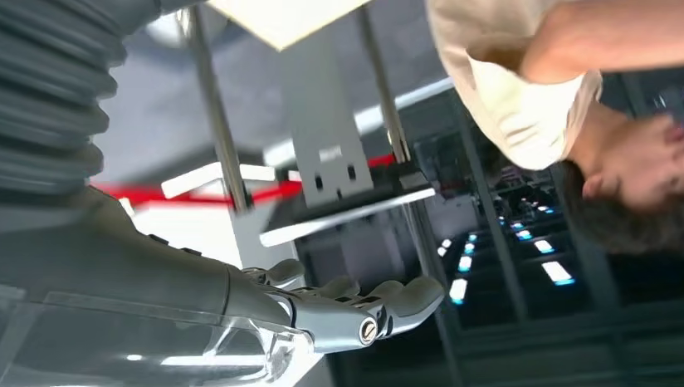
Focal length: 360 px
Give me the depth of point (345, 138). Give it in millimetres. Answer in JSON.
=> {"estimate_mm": 1030}
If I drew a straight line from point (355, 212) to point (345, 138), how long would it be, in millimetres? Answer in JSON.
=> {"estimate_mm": 225}
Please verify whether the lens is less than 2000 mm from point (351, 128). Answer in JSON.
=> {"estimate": true}
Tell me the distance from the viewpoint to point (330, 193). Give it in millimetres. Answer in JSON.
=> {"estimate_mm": 1004}
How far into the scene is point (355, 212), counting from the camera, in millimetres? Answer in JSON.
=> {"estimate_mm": 946}
